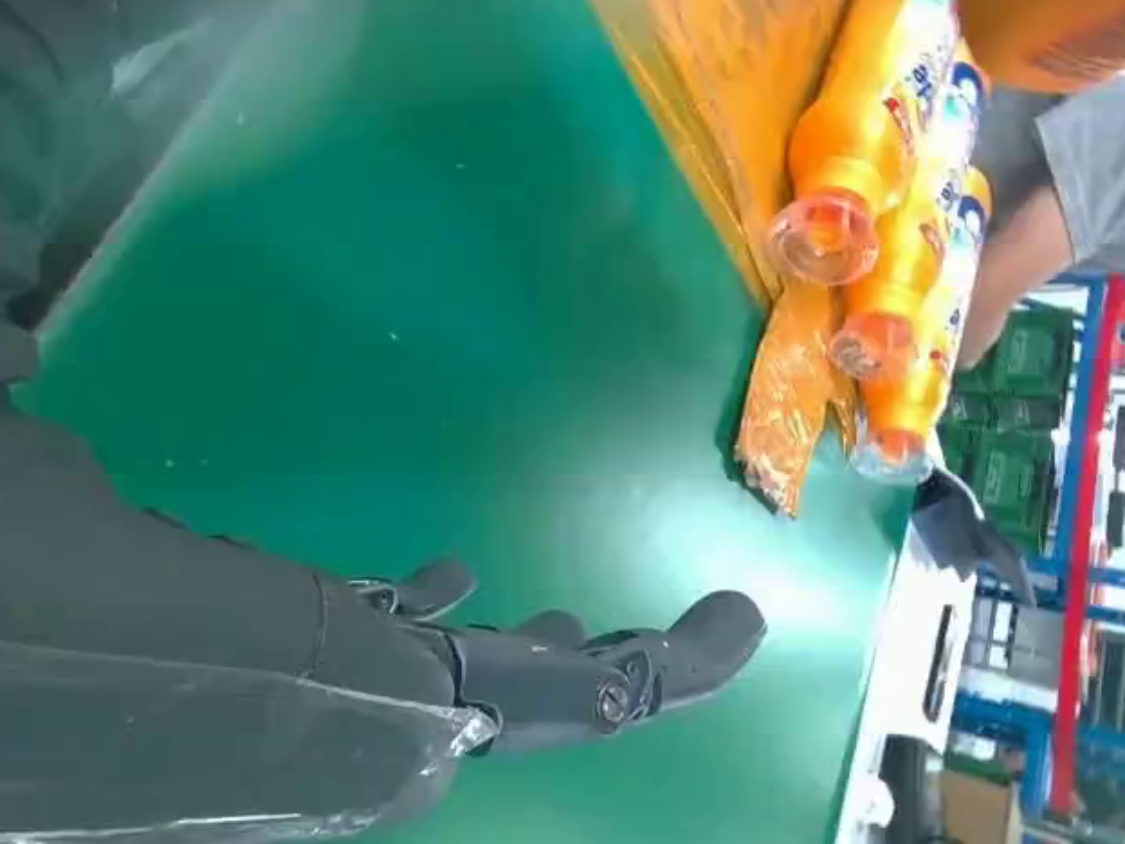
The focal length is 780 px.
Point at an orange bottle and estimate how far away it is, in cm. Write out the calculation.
Position in the image: (873, 348)
Edges: (867, 377), (945, 84)
Span in pixels = sqrt((945 - 867)**2 + (377 - 84)**2) = 303 px
Physical span ~ 22.4 cm
Depth = focal length * physical span / span in pixels = 780 * 22.4 / 303 = 57.7 cm
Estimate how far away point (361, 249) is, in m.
0.249
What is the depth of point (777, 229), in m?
0.479
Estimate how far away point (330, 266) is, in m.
0.241
